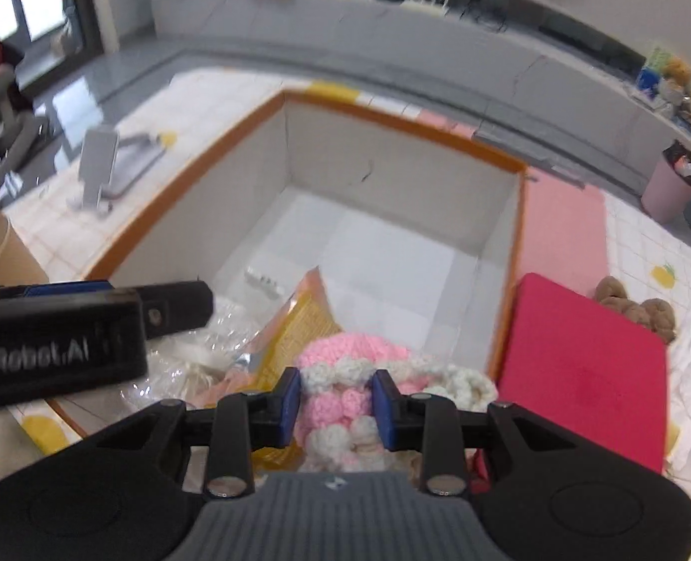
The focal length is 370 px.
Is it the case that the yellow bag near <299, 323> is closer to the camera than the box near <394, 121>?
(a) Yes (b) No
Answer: a
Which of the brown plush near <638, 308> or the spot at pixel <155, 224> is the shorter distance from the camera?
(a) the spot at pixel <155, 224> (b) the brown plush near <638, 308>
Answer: a
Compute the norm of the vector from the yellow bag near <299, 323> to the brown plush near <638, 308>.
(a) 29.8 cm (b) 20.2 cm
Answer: a
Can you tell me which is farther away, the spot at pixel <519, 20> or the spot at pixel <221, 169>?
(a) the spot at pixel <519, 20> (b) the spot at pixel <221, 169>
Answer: a
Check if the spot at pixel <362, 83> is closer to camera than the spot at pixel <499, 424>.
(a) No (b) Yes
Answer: a
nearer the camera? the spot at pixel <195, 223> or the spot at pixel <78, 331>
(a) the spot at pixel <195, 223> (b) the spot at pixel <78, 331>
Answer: b
